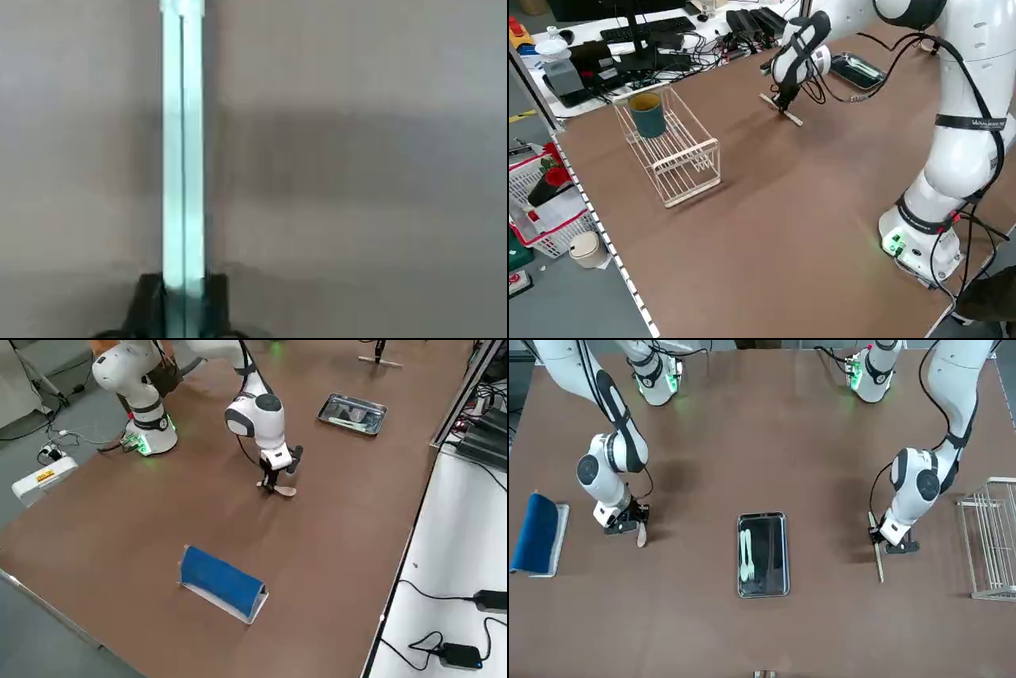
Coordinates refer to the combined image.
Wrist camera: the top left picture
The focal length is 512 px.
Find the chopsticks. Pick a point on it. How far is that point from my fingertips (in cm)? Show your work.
Where the fingertips would meet: at (185, 303), depth ≈ 15.6 cm
Chopsticks: at (181, 78), depth ≈ 15.5 cm
Ahead = object depth - fingertip depth = 15.5 - 15.6 = -0.1 cm
Right of the fingertips ≈ -0.1 cm
Down from the fingertips ≈ -6.9 cm
Straight-line distance = sqrt(ahead^2 + right^2 + down^2) = sqrt((-0.1)^2 + (-0.1)^2 + (-6.9)^2) = 6.9 cm
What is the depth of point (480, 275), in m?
0.18
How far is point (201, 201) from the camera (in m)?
0.15
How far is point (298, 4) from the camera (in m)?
0.17
